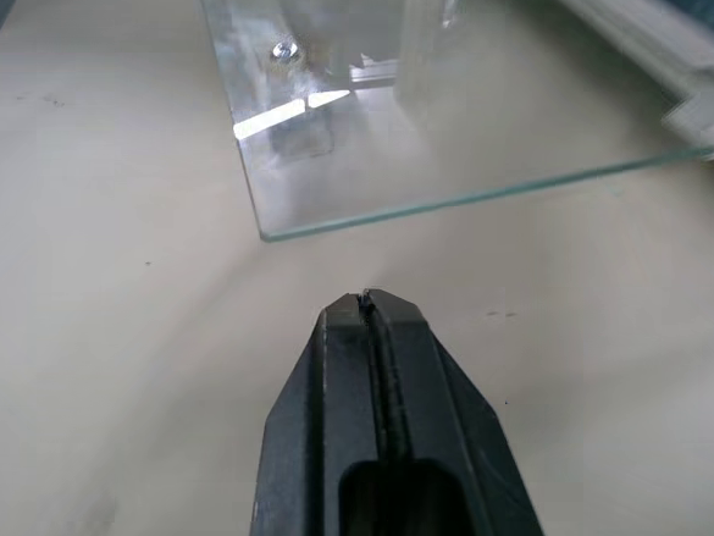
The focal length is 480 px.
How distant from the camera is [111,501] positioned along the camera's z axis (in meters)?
0.094

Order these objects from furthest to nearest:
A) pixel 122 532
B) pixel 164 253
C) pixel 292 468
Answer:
pixel 164 253
pixel 122 532
pixel 292 468

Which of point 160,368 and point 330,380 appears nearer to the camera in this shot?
point 330,380

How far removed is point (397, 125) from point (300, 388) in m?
0.098

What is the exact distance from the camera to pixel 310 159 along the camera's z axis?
0.137 metres

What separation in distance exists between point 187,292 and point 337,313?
54 mm

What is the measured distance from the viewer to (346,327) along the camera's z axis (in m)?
0.075

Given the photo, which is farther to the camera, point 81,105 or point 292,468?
point 81,105

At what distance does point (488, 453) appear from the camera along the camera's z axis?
0.198ft

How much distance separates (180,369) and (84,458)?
0.084 feet

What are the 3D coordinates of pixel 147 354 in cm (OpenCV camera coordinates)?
(-4.9, 2.0, 11.0)

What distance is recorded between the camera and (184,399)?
104 millimetres

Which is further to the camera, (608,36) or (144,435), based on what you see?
(608,36)

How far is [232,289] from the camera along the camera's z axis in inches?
4.67

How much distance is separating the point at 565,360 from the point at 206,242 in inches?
3.63

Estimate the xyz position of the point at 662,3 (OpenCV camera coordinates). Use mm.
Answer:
(90, -78, 142)

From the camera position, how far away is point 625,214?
131 mm

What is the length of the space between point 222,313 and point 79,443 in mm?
40

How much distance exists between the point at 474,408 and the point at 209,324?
2.79 inches

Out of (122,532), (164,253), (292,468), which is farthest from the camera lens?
(164,253)

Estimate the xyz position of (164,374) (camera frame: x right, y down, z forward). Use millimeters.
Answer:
(-44, 24, 108)

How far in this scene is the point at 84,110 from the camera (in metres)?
0.168

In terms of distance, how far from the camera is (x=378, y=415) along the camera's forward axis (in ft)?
0.205
